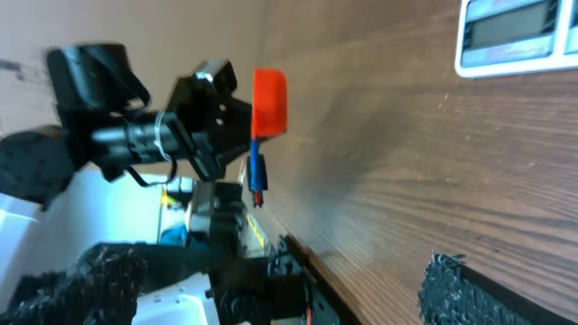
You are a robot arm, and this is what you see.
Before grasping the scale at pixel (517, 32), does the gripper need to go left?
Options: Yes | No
No

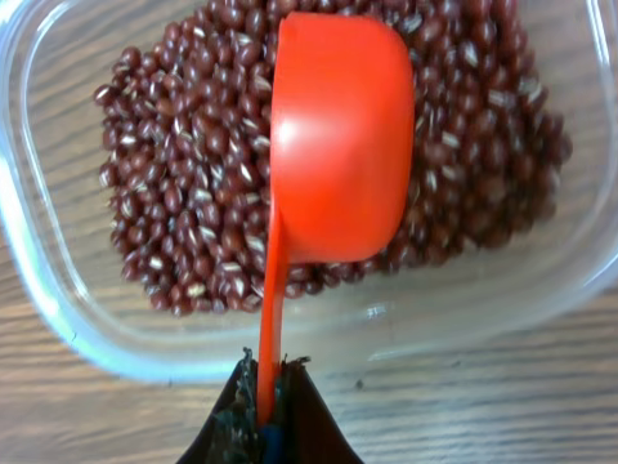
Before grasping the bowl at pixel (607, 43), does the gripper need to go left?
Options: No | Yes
No

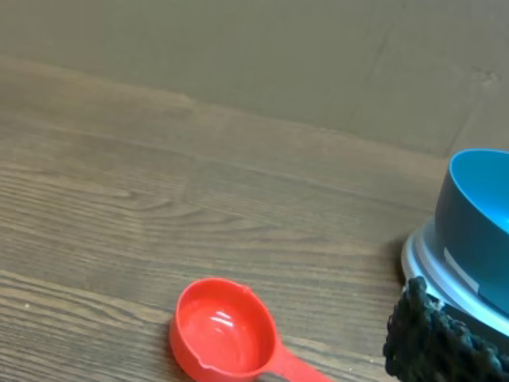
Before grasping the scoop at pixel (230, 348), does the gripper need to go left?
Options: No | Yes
No

